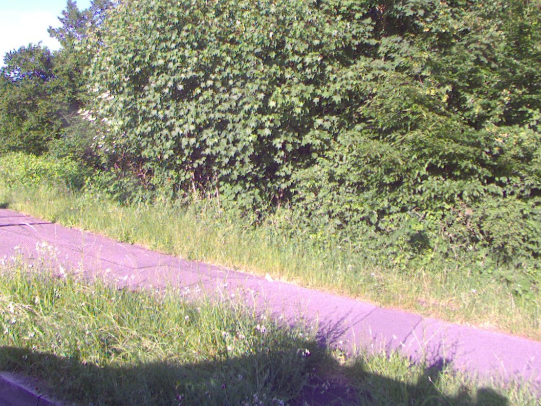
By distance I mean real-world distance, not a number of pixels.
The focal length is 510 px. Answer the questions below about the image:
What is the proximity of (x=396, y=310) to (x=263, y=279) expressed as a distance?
183cm

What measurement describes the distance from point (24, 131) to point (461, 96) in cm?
2334

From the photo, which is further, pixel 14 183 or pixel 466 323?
pixel 14 183

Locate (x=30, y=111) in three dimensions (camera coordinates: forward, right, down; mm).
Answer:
(25898, -13086, -4787)

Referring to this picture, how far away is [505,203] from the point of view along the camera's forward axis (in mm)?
8139

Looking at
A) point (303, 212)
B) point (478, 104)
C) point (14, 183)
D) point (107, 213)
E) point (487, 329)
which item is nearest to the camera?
point (487, 329)

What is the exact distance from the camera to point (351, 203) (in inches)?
365

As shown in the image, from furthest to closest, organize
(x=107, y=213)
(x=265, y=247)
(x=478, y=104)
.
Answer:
(x=107, y=213), (x=265, y=247), (x=478, y=104)

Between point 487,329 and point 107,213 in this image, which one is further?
point 107,213

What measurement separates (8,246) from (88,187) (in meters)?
6.48

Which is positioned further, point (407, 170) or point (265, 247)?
point (265, 247)

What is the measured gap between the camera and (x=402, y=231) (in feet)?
29.5

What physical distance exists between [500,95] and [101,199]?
8.92 metres

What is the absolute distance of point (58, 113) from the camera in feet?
90.8

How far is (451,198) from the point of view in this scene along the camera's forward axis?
8449 mm

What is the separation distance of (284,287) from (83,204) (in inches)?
263

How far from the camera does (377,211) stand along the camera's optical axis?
29.1 ft

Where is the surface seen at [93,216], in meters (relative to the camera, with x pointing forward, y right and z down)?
(10.32, -3.76, 0.27)

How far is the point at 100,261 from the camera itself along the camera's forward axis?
24.1 feet

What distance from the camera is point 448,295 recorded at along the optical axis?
24.7 ft

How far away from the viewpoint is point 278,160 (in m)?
10.3

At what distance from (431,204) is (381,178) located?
827mm

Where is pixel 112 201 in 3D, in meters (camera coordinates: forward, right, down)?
(11.57, -3.75, -0.02)
